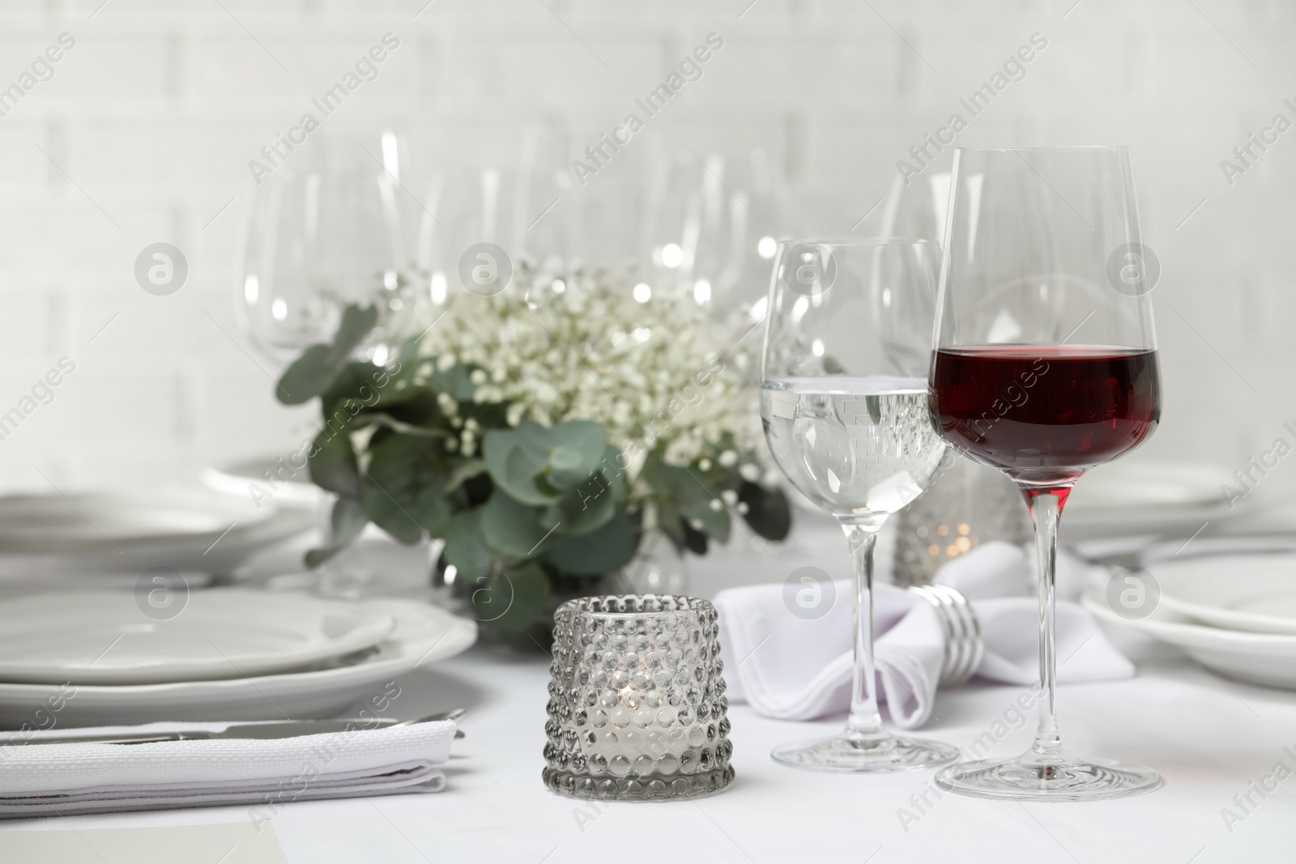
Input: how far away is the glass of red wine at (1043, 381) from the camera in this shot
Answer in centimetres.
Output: 73.4 cm.
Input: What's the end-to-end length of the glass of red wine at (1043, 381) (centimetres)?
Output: 23.4 cm.
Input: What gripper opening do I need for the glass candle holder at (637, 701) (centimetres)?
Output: 7.3 cm.
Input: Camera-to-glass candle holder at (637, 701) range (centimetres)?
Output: 72.3 cm.
